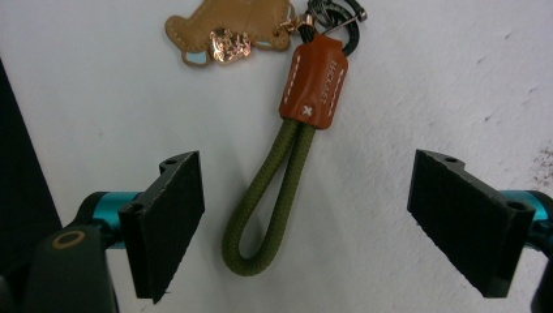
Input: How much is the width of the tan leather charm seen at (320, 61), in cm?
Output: 2.3 centimetres
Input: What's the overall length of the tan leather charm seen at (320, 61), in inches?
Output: 1.5 inches
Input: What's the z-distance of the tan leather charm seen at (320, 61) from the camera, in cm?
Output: 12.0 centimetres
